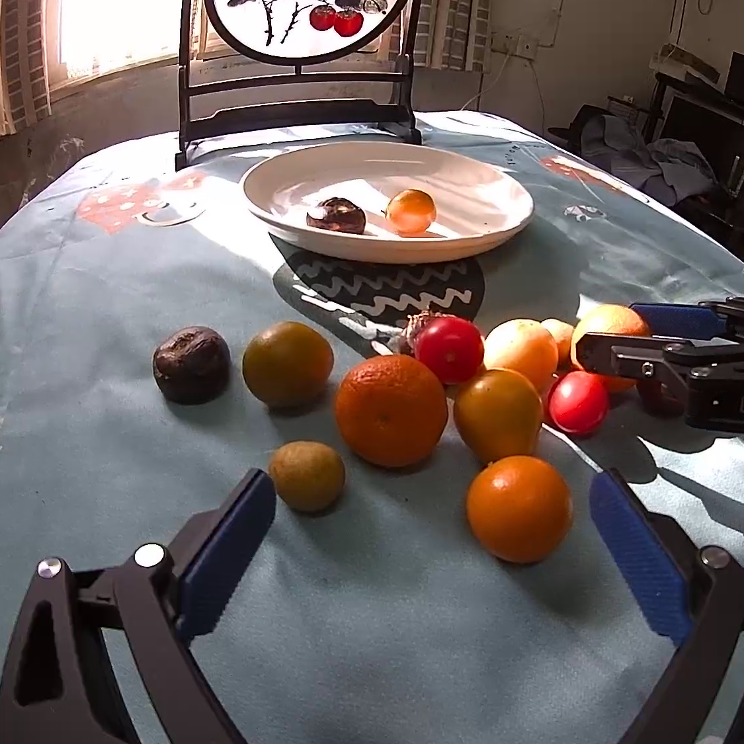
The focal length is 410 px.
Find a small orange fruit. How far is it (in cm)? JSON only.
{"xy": [521, 345], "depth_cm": 19.2}
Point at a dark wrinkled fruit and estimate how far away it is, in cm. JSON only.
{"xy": [190, 363], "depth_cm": 16.6}
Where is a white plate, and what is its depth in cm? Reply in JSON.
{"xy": [484, 207], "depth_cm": 37.3}
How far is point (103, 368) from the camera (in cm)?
17.5
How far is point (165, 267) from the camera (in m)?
0.248
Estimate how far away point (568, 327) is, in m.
0.220
